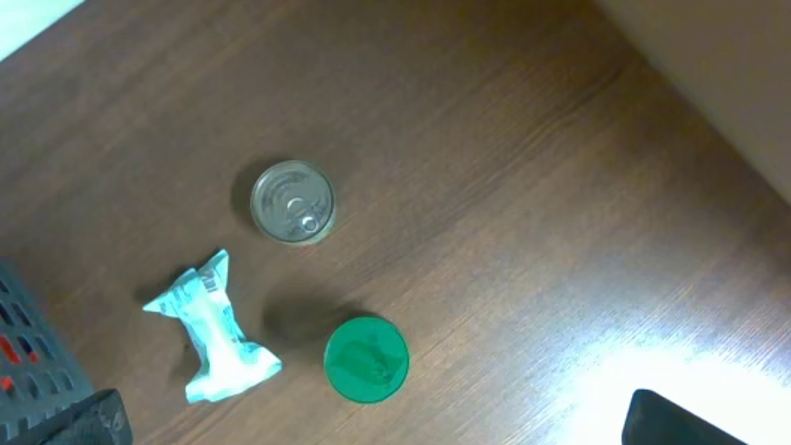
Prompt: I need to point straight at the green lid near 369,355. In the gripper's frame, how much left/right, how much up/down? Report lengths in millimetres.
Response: left by 9 and down by 165

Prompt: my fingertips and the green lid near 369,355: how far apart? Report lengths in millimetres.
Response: 281

